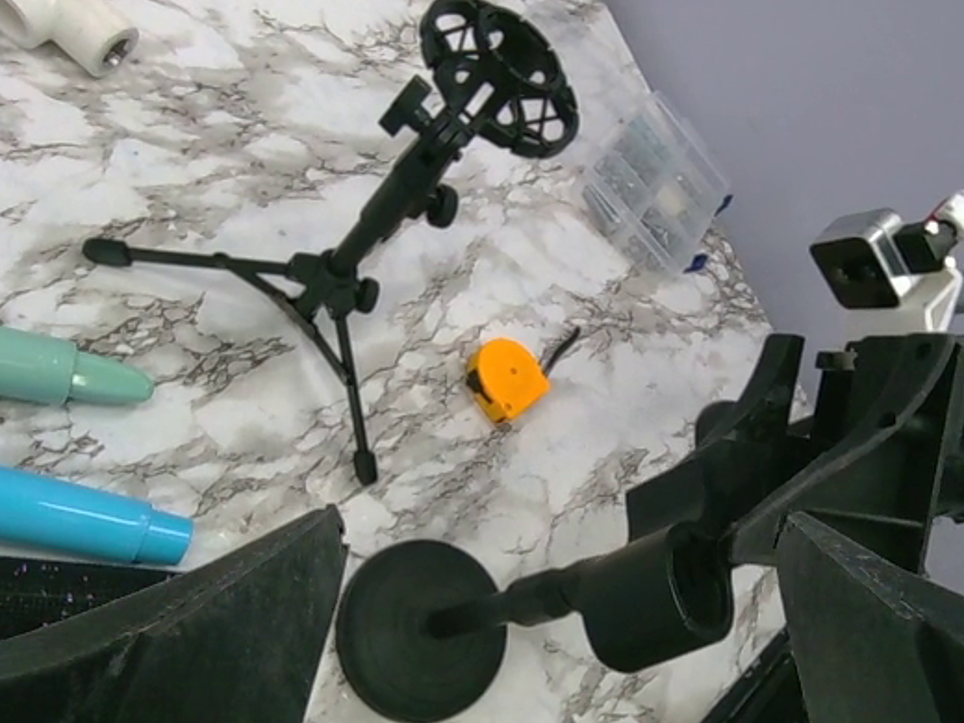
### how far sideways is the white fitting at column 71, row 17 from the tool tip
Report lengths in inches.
11.0 left

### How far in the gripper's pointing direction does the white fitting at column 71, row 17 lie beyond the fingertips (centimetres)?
35.1

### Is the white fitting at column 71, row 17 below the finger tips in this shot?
no

